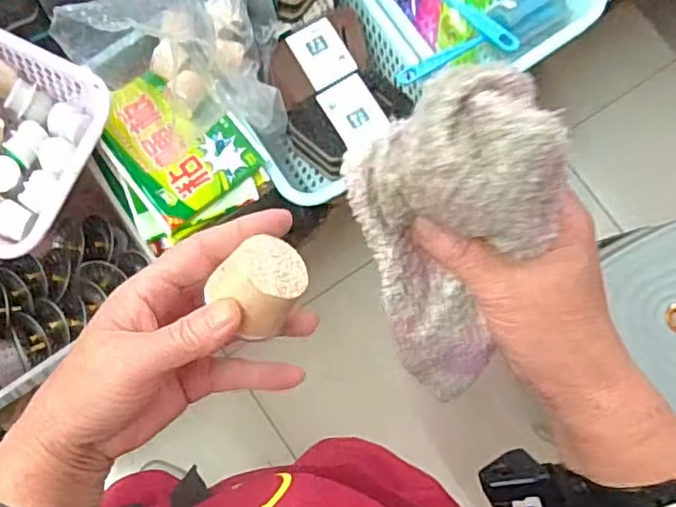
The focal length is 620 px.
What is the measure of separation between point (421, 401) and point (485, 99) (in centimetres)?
106.3

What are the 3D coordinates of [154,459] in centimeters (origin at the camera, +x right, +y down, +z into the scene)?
(-37.4, 42.2, 117.6)

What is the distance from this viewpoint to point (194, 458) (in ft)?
3.972

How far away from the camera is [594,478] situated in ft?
1.058

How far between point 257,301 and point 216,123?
514 mm

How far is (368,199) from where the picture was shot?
0.315m

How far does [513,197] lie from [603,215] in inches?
46.50

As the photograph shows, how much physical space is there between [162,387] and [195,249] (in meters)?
0.075

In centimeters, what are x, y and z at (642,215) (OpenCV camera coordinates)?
(65.9, -6.4, 160.2)

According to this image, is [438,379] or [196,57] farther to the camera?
[196,57]

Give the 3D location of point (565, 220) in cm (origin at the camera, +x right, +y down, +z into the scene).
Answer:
(9.8, -1.1, 31.2)

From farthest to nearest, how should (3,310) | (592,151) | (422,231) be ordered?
(592,151), (3,310), (422,231)

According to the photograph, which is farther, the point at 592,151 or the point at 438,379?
the point at 592,151

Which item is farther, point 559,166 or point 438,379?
point 438,379

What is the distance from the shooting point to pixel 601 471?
1.043 ft

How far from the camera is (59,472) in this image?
26.9cm

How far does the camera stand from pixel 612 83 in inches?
63.67

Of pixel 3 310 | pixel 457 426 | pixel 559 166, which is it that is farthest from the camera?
pixel 457 426

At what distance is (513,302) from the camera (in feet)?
1.037

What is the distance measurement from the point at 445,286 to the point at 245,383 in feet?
0.371

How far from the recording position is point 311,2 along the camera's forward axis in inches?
32.48

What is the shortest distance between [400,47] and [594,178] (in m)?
0.905

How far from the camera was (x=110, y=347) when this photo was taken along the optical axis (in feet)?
0.866
